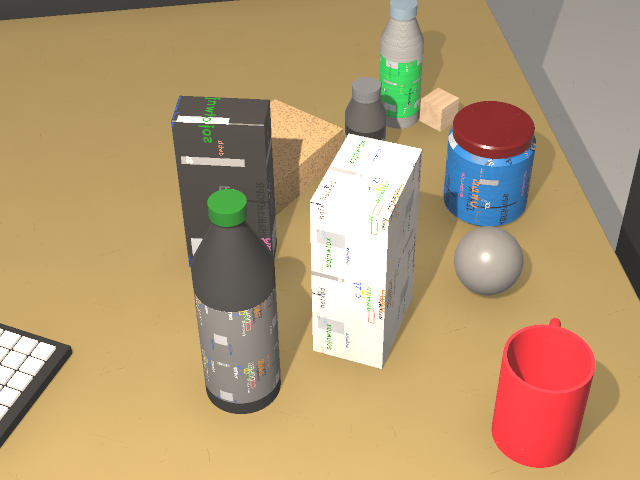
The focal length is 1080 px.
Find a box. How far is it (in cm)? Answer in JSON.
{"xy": [364, 248], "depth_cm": 89.7}
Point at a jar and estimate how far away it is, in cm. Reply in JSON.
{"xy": [489, 163], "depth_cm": 107.1}
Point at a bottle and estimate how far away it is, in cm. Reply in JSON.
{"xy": [236, 309], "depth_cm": 86.4}
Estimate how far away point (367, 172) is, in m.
0.91
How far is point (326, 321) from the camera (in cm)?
97.3
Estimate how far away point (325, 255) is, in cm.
91.9
